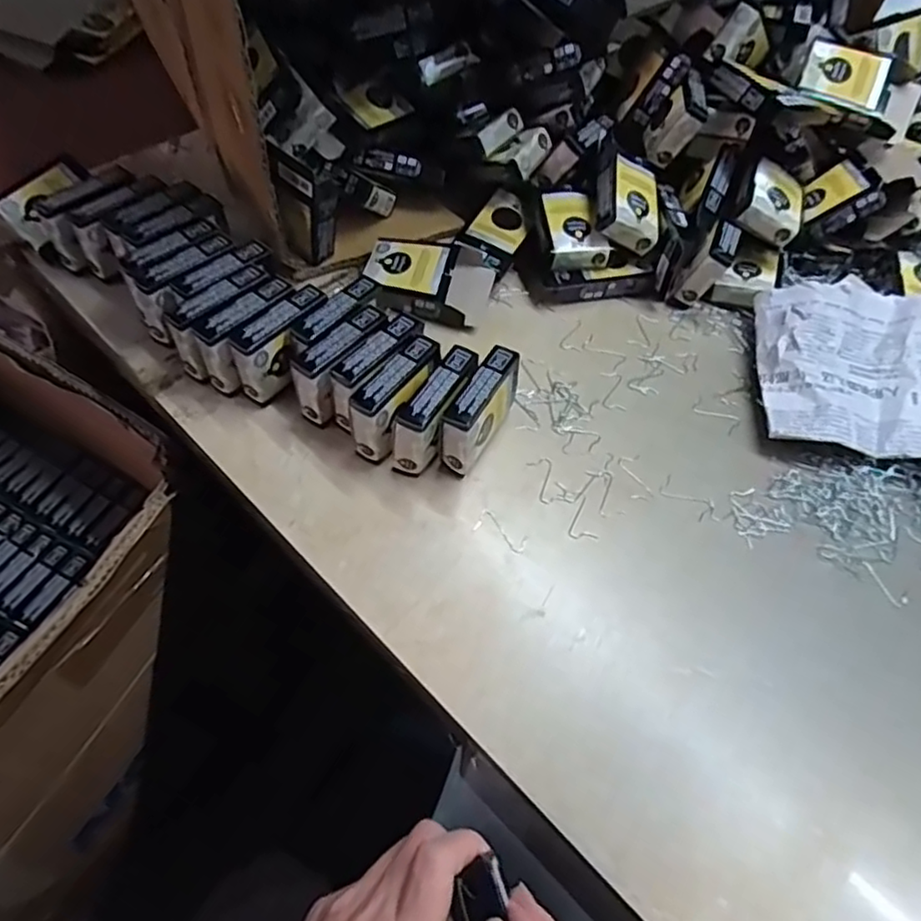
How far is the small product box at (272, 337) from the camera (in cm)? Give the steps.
Opposite edges: (311, 285), (259, 405)
Real size ≈ 9.0 cm
Size in the image = sqrt((311 - 259)^2 + (405 - 285)^2) = 131 px
Focal length ≈ 660 px
Distance = focal length * real size / size in the image = 660 * 9.0 / 131 = 45.3 cm
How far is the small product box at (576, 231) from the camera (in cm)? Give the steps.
Opposite edges: (573, 191), (573, 270)
Real size ≈ 6.5 cm
Size in the image = 270 - 191 = 79 px
Distance = focal length * real size / size in the image = 660 * 6.5 / 79 = 54.3 cm
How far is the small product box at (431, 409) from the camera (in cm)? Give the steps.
Opposite edges: (456, 344), (399, 473)
Real size ≈ 9.1 cm
Size in the image = sqrt((456 - 399)^2 + (473 - 344)^2) = 141 px
Distance = focal length * real size / size in the image = 660 * 9.1 / 141 = 42.6 cm
